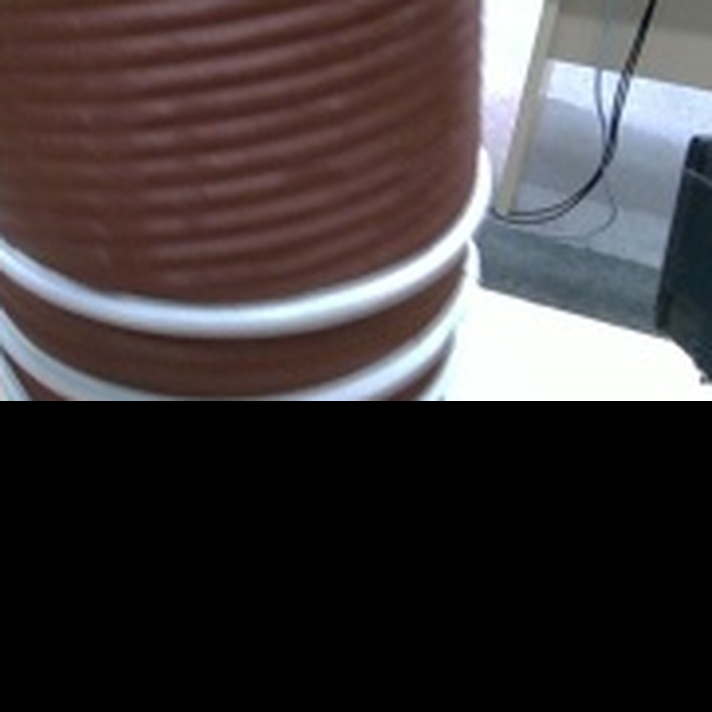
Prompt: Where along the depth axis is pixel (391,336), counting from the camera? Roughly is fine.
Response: 130 mm

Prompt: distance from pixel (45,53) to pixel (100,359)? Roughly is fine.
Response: 46 mm

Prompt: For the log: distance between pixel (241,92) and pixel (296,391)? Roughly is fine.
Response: 45 mm

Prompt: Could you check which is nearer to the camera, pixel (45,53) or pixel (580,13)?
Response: pixel (45,53)

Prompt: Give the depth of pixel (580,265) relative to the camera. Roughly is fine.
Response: 1606 mm

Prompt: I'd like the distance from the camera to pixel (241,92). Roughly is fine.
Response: 104 mm

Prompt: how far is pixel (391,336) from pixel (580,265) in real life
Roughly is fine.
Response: 1524 mm

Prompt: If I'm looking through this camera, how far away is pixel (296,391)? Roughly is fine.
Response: 124 mm

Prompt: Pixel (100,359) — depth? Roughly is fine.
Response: 121 mm

